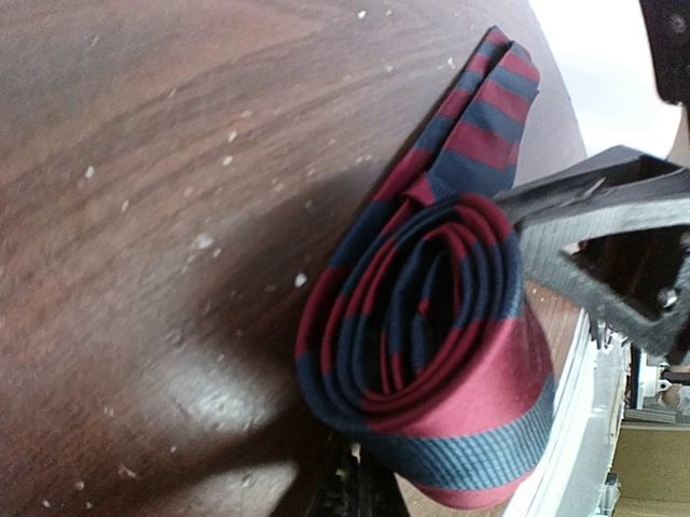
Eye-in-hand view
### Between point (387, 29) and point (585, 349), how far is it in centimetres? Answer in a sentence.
The actual distance between point (585, 349) and point (387, 29) is close to 35.2cm.

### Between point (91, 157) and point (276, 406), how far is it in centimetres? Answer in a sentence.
The actual distance between point (276, 406) and point (91, 157) is close to 7.2cm.

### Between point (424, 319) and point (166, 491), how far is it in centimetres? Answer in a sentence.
The actual distance between point (166, 491) and point (424, 319) is close to 7.1cm.

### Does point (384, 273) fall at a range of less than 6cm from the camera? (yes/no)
no

